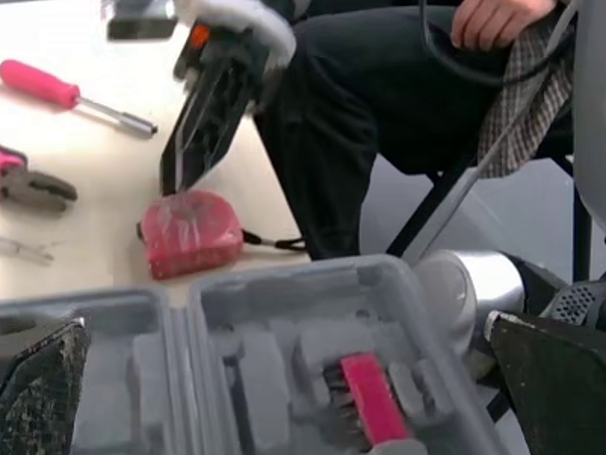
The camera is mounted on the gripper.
> From the camera's point of view, which is nearer: pixel (345,446) or the seated person located at (476,35)?
Pixel (345,446)
> What is the distance between the camera and pixel (242,200)?
369 mm
> What's the depth of pixel (100,73) in this frame?
505 mm
> depth of pixel (120,20)
313 mm
> how far away is pixel (195,313) from the camera in this shot
275 mm
> Are the camera and pixel (340,215) separated by more than 2000 mm? Yes or no?
No
> How far away does pixel (404,408) sit from the point where this was shot?
242 mm
> How far are the seated person located at (476,35) and pixel (242,200) from each other?
591 mm
